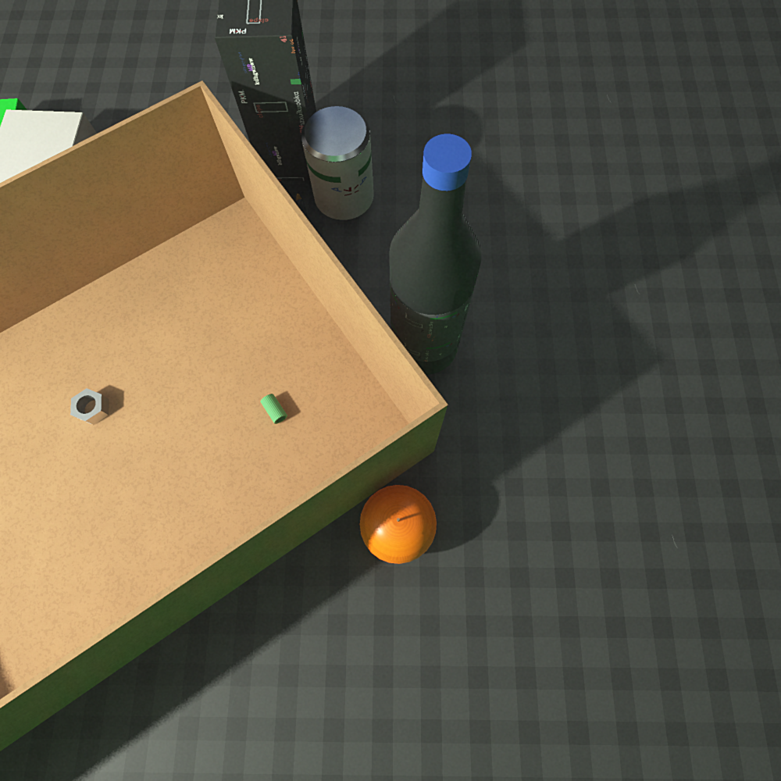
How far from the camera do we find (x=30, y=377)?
2.049 feet

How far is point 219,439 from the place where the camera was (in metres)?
0.60

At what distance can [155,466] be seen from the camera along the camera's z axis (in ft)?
1.94

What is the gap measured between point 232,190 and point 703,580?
671mm

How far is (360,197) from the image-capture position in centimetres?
65.6

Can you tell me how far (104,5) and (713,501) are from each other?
1033mm

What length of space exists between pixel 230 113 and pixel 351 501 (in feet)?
1.79

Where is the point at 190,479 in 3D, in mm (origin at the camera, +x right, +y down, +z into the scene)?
(-210, 93, 586)

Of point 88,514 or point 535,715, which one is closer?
point 535,715

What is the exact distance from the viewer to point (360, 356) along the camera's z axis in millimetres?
628

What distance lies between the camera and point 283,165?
681mm

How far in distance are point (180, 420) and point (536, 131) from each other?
57.3 cm

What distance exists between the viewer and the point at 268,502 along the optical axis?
57.8 centimetres

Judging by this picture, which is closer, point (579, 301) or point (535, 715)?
point (535, 715)

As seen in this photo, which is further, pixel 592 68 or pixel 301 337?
pixel 592 68

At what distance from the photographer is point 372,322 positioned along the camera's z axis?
1.565ft

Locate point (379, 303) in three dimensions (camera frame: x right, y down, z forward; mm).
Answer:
(-13, -102, 653)
